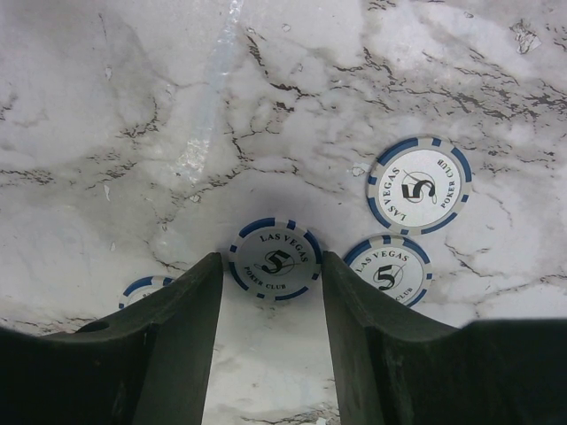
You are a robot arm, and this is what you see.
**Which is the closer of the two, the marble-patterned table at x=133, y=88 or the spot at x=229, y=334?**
marble-patterned table at x=133, y=88

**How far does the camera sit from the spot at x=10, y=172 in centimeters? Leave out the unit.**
13.8

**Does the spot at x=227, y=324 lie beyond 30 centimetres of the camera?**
No

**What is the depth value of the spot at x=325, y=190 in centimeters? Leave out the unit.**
13.9

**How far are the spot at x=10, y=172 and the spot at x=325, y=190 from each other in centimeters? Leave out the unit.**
12.7

